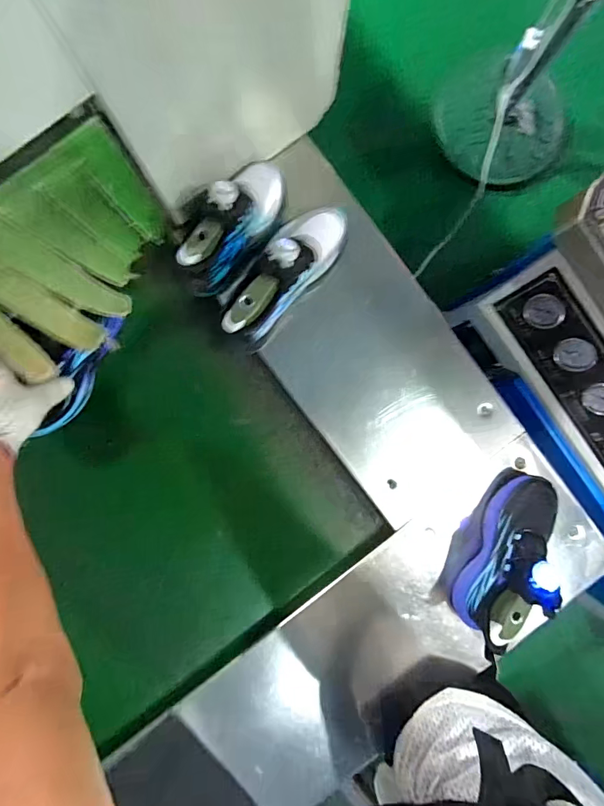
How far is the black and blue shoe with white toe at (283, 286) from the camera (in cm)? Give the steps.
Edges: (340, 210), (229, 335)
True size ≈ 21.4 cm
Size in the image = √((340 - 229)² + (335 - 210)²) = 167 px
Focal length ≈ 430 px
Distance = focal length × true size / size in the image = 430 × 21.4 / 167 = 55.1 cm
